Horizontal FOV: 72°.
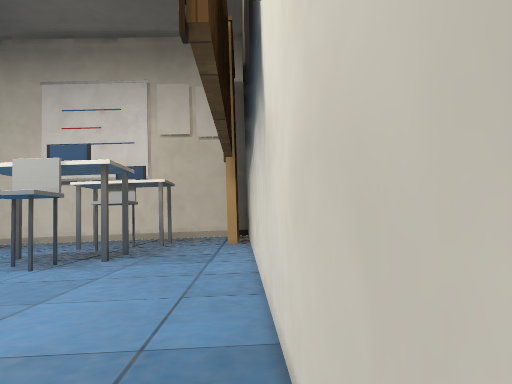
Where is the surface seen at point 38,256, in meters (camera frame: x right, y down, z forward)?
(-1.912, 0.567, 3.093)

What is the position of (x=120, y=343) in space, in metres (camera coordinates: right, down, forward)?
(-0.309, 0.346, 0.802)

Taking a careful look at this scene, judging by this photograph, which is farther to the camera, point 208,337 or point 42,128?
point 42,128

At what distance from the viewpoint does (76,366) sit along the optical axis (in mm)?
682

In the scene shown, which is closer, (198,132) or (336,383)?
(336,383)

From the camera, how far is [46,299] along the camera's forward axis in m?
1.303

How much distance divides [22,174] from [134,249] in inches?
51.88

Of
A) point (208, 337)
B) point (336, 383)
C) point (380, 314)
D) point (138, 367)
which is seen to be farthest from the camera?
point (208, 337)

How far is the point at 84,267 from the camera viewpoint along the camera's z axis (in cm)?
220.6

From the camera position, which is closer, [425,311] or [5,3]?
[425,311]

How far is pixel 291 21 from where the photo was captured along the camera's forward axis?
1.503 ft

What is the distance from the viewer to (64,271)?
205.4 cm

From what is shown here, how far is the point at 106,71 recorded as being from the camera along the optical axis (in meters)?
5.553

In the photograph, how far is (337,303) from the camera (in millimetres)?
275

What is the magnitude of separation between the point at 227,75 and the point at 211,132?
265.6 centimetres

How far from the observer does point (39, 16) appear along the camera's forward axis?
4.951 m

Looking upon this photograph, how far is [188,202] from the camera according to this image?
5.450 meters

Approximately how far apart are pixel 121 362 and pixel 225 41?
96.26 inches

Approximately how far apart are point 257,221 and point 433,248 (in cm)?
164.5

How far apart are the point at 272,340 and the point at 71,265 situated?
200.6 cm

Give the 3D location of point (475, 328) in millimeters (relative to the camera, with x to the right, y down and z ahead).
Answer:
(69, 43, 110)

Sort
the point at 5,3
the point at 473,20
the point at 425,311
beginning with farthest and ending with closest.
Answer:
the point at 5,3 → the point at 425,311 → the point at 473,20

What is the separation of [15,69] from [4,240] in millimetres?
2651
